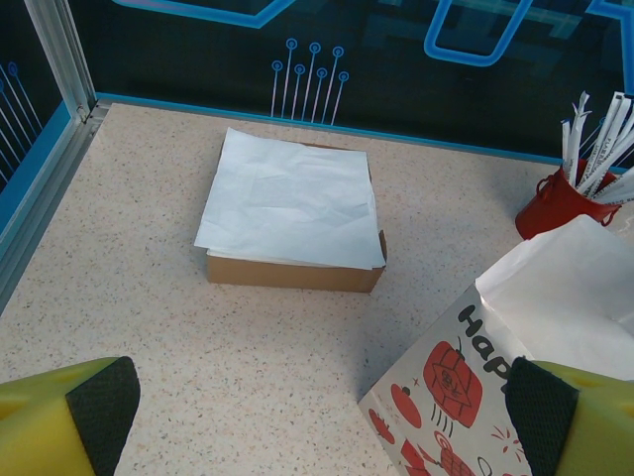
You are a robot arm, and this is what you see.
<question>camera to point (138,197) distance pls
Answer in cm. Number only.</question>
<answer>52.0</answer>
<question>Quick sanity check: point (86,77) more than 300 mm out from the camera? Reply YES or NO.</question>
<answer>YES</answer>
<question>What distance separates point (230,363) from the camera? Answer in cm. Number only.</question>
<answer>41.1</answer>
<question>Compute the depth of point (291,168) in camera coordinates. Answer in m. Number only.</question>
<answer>0.522</answer>
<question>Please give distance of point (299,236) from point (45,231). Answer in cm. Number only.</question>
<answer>31.4</answer>
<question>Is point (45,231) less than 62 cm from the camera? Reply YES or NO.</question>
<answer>YES</answer>
